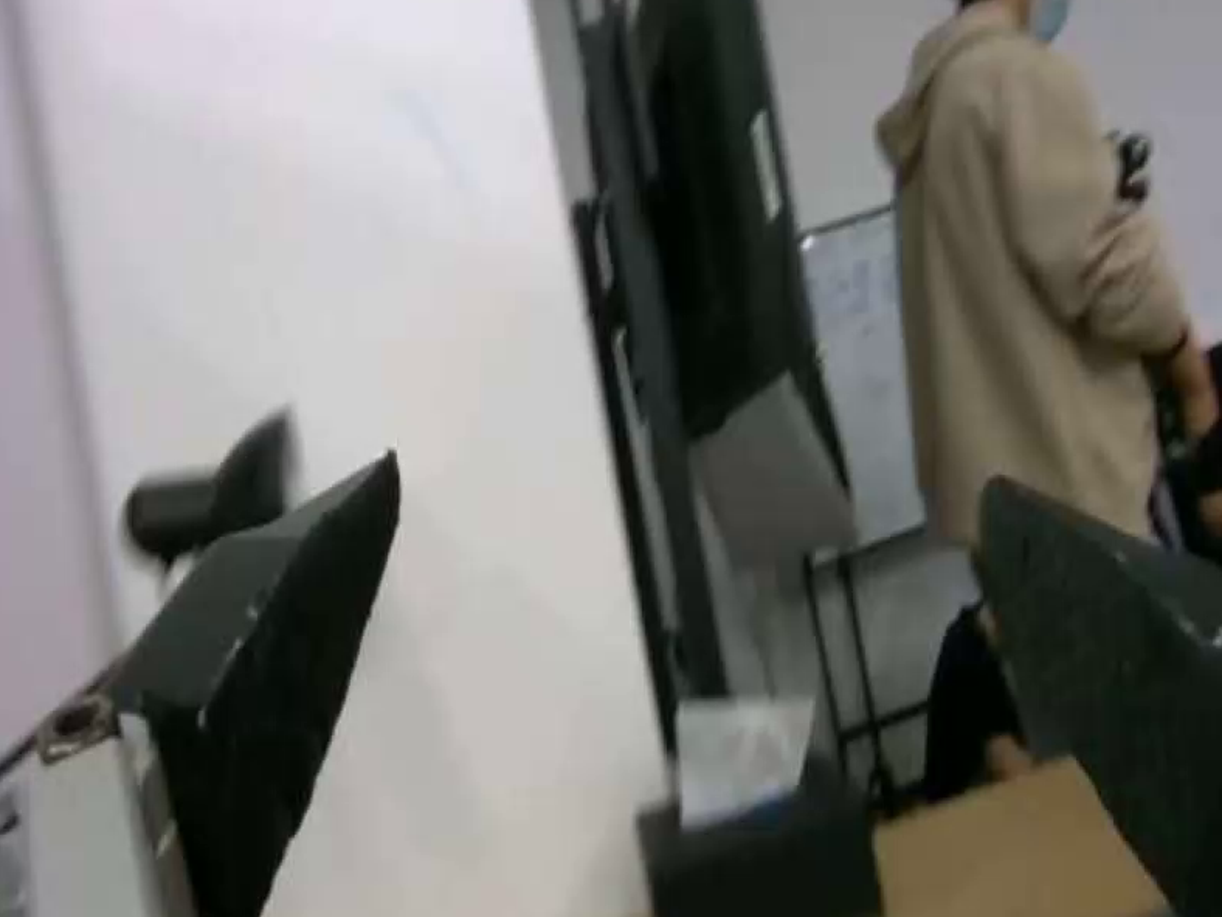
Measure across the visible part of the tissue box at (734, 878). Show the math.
True span: about 18.9 cm
Opposite edges: (653, 904), (871, 837)
Span in pixels = sqrt((871 - 653)^2 + (904 - 837)^2) = 228 px
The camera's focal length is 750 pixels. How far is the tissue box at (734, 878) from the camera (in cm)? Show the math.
Depth = focal length * true span / span in pixels = 750 * 18.9 / 228 = 62.2 cm
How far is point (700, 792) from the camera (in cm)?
68.9
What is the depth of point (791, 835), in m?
0.63
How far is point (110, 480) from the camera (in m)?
0.79
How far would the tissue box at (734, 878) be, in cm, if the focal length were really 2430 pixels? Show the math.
Depth = focal length * true span / span in pixels = 2430 * 18.9 / 228 = 201.4 cm
